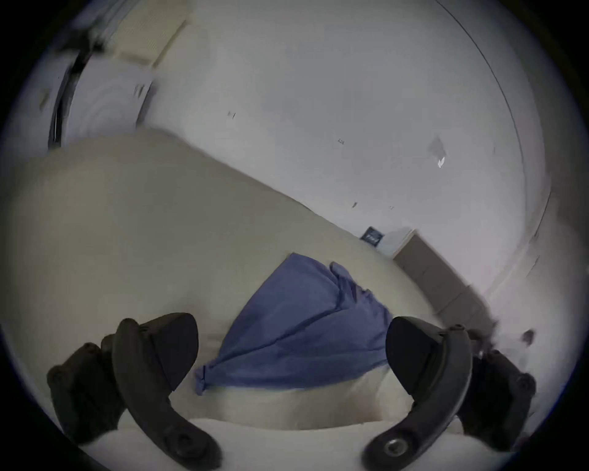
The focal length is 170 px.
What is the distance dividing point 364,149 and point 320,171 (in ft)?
1.070

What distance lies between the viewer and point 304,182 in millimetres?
1039

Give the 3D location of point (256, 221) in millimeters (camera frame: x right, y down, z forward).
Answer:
(-138, -53, 614)

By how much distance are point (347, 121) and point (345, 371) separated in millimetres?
1159

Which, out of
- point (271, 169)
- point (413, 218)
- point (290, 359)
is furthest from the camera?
point (413, 218)

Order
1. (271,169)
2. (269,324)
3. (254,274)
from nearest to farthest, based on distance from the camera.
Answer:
(269,324) < (254,274) < (271,169)

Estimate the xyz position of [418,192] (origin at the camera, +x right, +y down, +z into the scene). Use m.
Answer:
(0.967, -0.343, 1.112)

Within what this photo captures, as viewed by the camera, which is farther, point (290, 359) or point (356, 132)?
point (356, 132)

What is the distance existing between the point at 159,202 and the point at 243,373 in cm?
45.6

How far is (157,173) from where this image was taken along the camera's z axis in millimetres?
473

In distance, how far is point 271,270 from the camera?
448mm

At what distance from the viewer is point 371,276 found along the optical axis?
0.767 metres

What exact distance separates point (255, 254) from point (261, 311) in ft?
0.577

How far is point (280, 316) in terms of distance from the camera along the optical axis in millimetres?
336

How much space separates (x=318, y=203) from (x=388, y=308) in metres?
0.756

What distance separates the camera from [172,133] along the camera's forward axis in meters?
0.803

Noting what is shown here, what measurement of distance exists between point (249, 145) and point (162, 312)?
3.138ft

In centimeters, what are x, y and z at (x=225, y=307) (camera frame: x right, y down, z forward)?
(-12.8, 13.1, 29.0)

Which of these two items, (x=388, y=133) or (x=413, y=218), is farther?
(x=413, y=218)

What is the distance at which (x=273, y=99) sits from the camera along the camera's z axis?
0.788 metres

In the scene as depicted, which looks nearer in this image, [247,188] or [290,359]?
[290,359]

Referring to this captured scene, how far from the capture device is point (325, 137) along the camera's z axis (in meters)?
0.918

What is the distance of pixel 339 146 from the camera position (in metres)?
0.947
